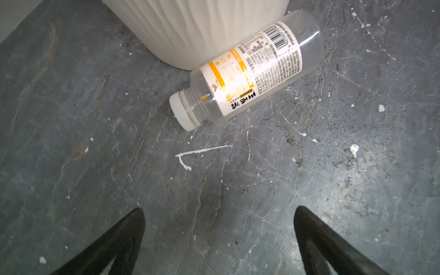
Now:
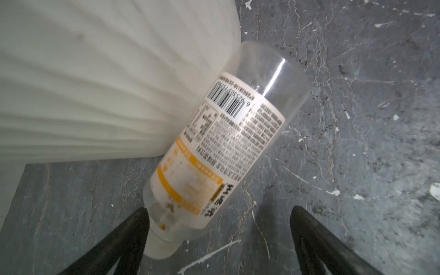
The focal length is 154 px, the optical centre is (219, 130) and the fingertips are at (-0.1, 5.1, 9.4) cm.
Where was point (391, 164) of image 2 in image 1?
[339, 128]
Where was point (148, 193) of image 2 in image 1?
[197, 74]
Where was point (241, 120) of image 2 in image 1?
[281, 54]
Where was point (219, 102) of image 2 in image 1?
[271, 37]
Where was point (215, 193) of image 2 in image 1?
[245, 93]
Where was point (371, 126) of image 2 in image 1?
[338, 105]
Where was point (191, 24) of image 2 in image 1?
out of view
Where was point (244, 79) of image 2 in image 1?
[292, 30]
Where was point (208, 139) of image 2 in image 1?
[256, 56]
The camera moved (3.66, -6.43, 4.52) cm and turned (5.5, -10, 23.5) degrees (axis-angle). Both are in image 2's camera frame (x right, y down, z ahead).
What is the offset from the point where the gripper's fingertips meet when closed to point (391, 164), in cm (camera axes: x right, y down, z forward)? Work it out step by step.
Same point in image 1: (339, 128)
Lens distortion: small
Without the rotation = (339, 128) rotated by (-5.5, 10, -23.5) degrees = (377, 82)
Parallax in y = 82 - 164 = -82 px
Pixels from centre = 82 - 130 = -48 px
Depth = (focal length * move down - pixels from centre * move ahead) / parallax = (154 * (-6.43) - (-48) * 4.52) / (-82) = (-990.22 - (-216.96)) / (-82) = -773.26 / (-82) = 9.4 cm
Right of the camera = (x - centre x) * depth / focal length = (391 - 219) * 9.4 / 154 = 10.5 cm
Down from the camera = (y - centre y) * depth / focal length = (164 - 130) * 9.4 / 154 = 2.1 cm
From the fingertips = (right, down, depth) - fingertips = (10.5, 2.1, 9.4) - (-0.1, 5.1, 9.4) = (10.6, -3.0, 0.0) cm
Between the fingers? no
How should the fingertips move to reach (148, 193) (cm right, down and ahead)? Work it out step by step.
Same point in image 1: (197, 74)
Lens distortion: small, but non-square pixels can throw off triangulation
Depth by eye ~ 10.1 cm
Right of the camera ~ -4.7 cm
Down from the camera ~ 3.8 cm
From the fingertips = (right, down, depth) - fingertips = (-4.7, 3.8, 10.1) - (-0.1, 5.1, 9.4) = (-4.6, -1.3, 0.7) cm
Between the fingers? maybe
